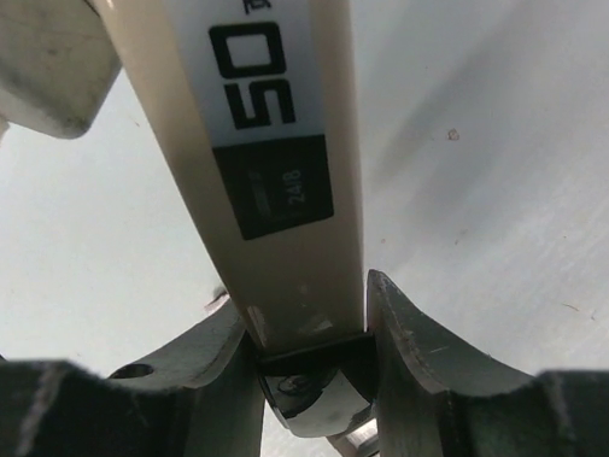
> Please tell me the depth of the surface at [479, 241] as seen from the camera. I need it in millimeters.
I'd say 170 mm.
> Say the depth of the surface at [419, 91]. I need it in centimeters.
It's about 16.6 cm away.
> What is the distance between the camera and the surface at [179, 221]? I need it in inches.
Close to 8.4 in.
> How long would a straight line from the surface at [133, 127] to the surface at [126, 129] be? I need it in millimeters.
I'd say 4 mm.
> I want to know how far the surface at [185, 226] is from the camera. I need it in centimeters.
Its depth is about 21.2 cm.
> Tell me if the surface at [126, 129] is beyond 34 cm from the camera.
No
